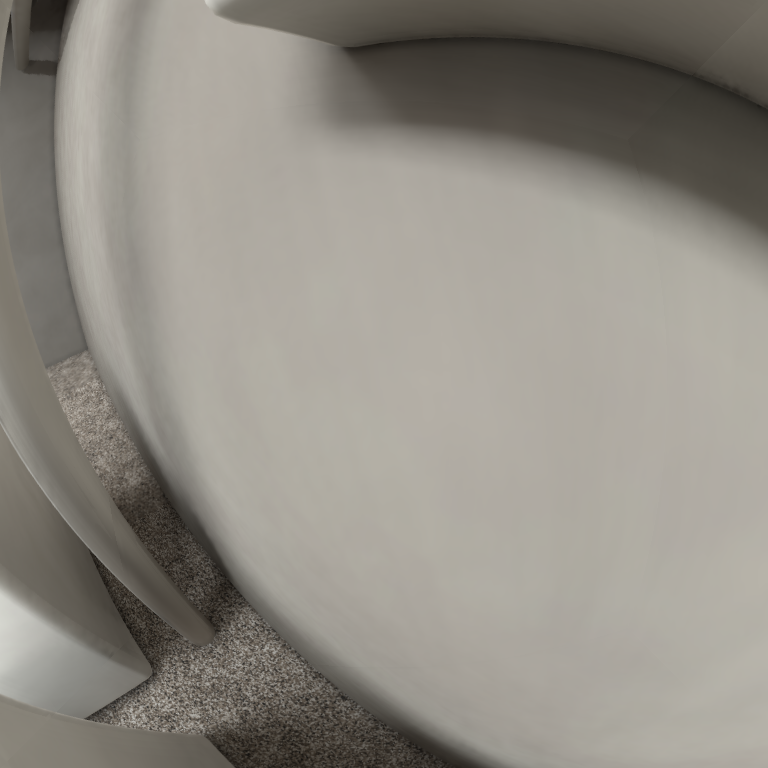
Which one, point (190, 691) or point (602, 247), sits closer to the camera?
point (602, 247)

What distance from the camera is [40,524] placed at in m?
0.58

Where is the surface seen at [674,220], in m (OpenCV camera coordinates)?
(0.070, -0.040, 0.061)

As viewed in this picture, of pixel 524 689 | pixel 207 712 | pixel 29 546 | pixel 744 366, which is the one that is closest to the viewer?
pixel 744 366

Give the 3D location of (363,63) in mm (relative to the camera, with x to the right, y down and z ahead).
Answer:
(-7, -112, 91)

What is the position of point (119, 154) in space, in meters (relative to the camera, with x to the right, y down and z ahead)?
(-0.312, -0.270, 0.283)

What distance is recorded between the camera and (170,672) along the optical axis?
71.7 centimetres

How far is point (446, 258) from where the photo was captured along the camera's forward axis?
10.8 cm

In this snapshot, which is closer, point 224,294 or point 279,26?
point 279,26

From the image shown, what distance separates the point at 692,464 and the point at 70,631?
0.95 meters

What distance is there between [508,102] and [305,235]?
0.323 ft

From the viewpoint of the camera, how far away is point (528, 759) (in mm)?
258

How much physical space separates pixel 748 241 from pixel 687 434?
56 millimetres

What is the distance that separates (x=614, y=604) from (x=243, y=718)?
1143mm

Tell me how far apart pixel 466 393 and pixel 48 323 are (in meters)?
2.80

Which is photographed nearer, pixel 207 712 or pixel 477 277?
pixel 477 277

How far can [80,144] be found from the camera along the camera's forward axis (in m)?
0.47

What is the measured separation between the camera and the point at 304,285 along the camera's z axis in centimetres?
15.7

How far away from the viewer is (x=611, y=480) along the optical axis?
99mm

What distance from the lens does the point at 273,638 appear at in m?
0.90

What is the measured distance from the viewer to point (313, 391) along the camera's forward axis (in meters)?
0.19

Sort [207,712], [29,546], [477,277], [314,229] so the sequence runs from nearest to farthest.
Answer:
[477,277]
[314,229]
[29,546]
[207,712]

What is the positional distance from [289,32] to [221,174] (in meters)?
0.11
